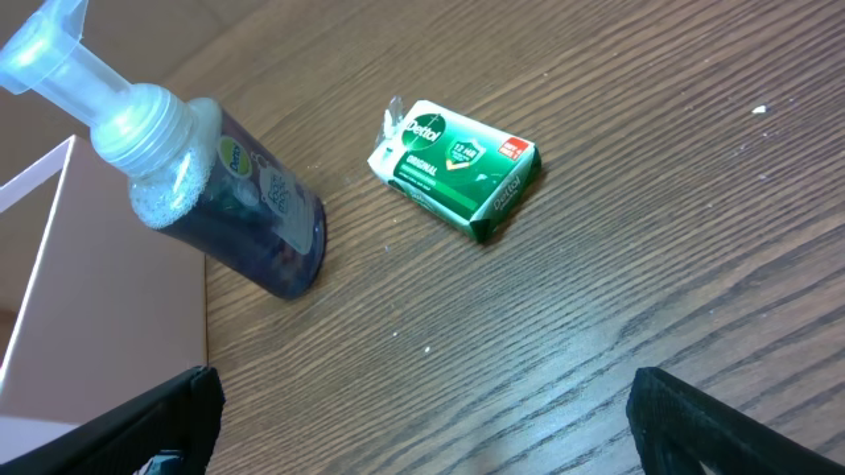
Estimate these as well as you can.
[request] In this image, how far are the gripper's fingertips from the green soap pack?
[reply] 0.147 meters
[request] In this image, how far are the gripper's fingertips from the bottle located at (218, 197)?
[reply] 0.155 meters
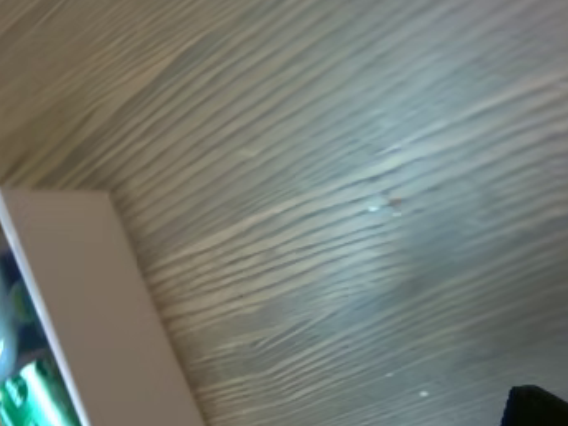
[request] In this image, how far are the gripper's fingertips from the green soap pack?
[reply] 0.335 meters
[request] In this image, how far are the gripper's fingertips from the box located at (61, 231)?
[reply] 0.246 meters
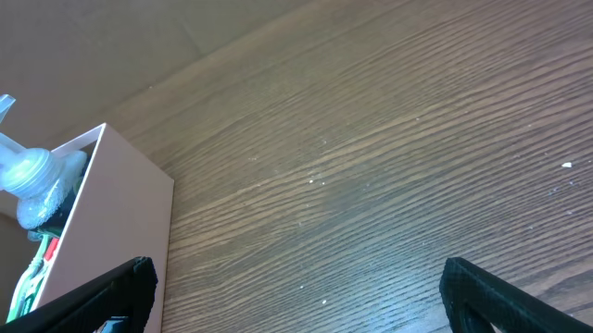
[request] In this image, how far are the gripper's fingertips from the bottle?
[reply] 0.259 meters
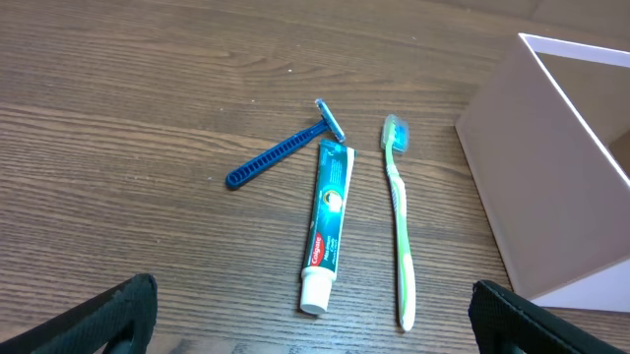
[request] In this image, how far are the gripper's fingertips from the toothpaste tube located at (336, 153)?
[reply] 0.181 meters
